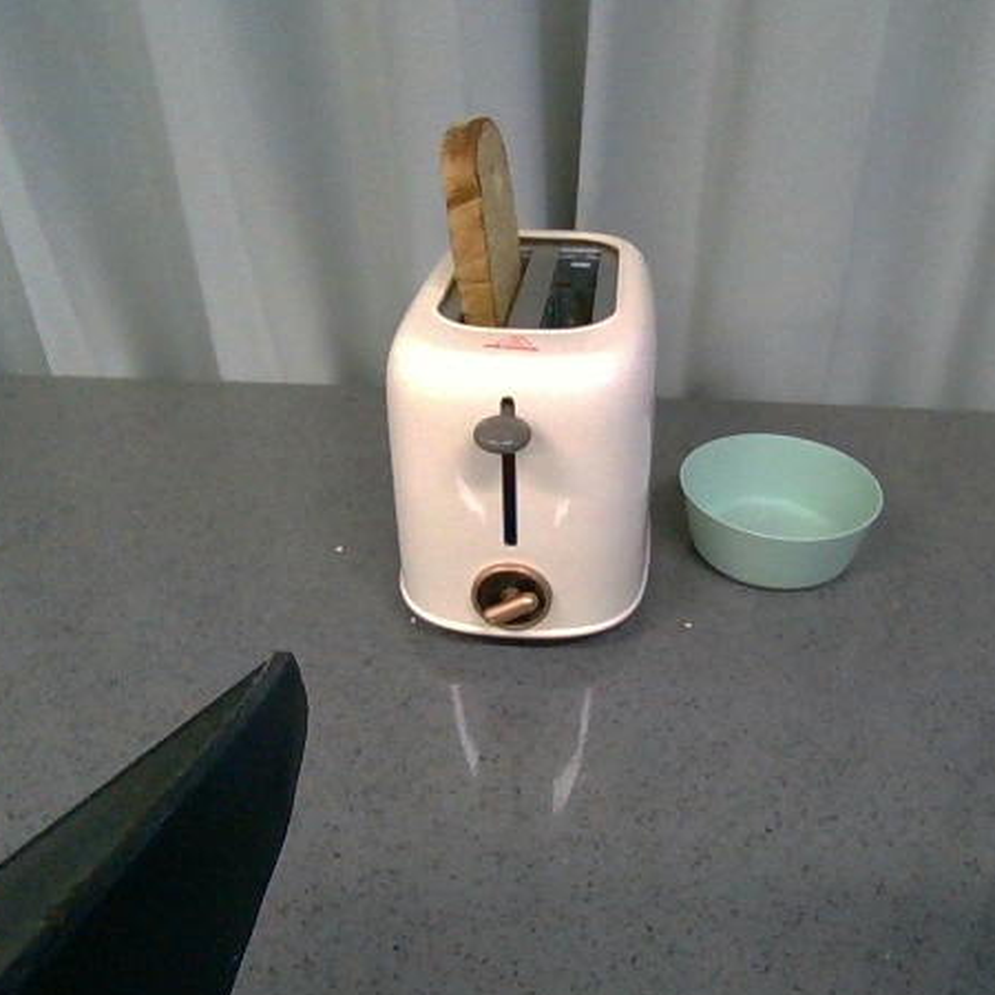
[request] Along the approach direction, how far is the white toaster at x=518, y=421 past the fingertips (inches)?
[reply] approximately 10.5 inches
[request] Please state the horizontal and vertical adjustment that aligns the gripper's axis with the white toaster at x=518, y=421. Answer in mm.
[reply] 30 millimeters left; 87 millimeters down
